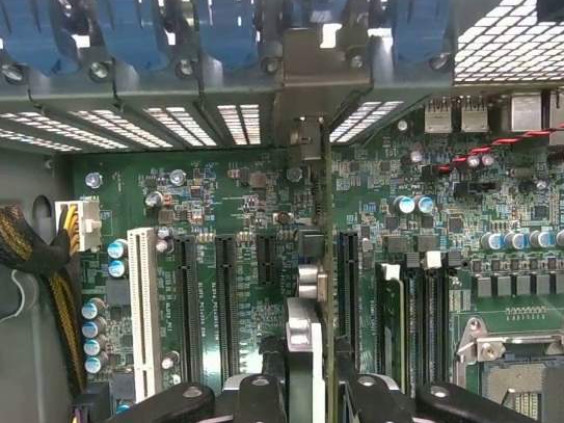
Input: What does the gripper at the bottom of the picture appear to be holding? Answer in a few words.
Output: A thin upright card with a metal bracket
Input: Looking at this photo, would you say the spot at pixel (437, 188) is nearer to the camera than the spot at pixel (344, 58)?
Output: no
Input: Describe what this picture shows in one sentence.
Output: A black gripper holds a thin upright card over a green circuit board with expansion slots inside an open computer case.
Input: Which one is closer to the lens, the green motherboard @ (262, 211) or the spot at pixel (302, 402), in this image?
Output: the spot at pixel (302, 402)
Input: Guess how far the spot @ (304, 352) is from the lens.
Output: approximately 12.2 cm
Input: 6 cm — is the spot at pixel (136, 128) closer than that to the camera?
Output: no
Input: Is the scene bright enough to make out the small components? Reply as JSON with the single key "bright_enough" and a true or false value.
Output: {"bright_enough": true}
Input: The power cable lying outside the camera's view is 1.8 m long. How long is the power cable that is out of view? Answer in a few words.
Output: 1.8 m
